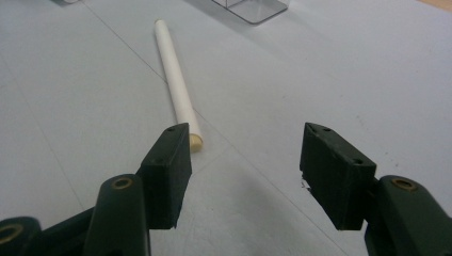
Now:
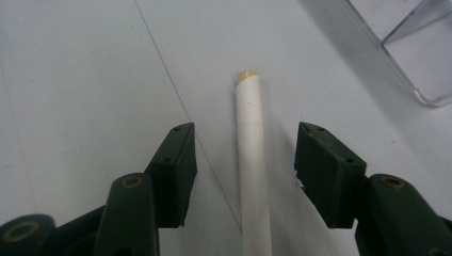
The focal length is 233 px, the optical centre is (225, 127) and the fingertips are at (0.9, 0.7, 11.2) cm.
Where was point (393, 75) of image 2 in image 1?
[236, 18]
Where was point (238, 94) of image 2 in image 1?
[155, 30]
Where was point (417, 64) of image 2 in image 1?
[245, 13]
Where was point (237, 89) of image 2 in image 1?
[154, 28]
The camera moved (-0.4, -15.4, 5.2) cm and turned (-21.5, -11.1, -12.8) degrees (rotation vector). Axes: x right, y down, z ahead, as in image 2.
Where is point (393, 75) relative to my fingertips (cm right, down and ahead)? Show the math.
In image 1: (236, 18)
Lens distortion: small
With the camera's turn undone = (236, 18) rotated by (21.5, 11.1, 12.8) degrees = (339, -114)
Shift in y = -114 − 75 = -189 px
Pixels from centre = -114 − 127 = -241 px
Depth = (focal length × move down − pixels from centre × move ahead) ÷ shift = (233 × (-15.4) − (-241) × 5.2) ÷ (-189) = (-3588.2 − (-1253.2)) ÷ (-189) = -2335 ÷ (-189) = 12.4 cm
Right of the camera ≈ 9.1 cm
Down from the camera ≈ -2.8 cm
From the fingertips = (right, down, depth) − fingertips = (9.1, -2.8, 12.4) − (0.9, 0.7, 11.2) = (8.2, -3.5, 1.2) cm
Between the fingers? no
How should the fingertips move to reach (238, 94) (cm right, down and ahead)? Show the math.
In image 1: (155, 30)
Lens distortion: small
With the camera's turn undone = (155, 30) rotated by (21.5, 11.1, 12.8) degrees = (229, -105)
Shift in y = -105 − 94 = -199 px
Pixels from centre = -105 − 127 = -232 px
Depth = (focal length × move down − pixels from centre × move ahead) ÷ shift = (233 × (-15.4) − (-232) × 5.2) ÷ (-199) = (-3588.2 − (-1206.4)) ÷ (-199) = -2381.8 ÷ (-199) = 12.0 cm
Right of the camera = (x − centre x) × depth ÷ focal length = (238 − 225) × 12.0 ÷ 233 = 0.7 cm
Down from the camera = (y − centre y) × depth ÷ focal length = (94 − 127) × 12.0 ÷ 233 = -1.7 cm
From the fingertips = (right, down, depth) − fingertips = (0.7, -1.7, 12.0) − (0.9, 0.7, 11.2) = (-0.2, -2.4, 0.8) cm
Between the fingers? no
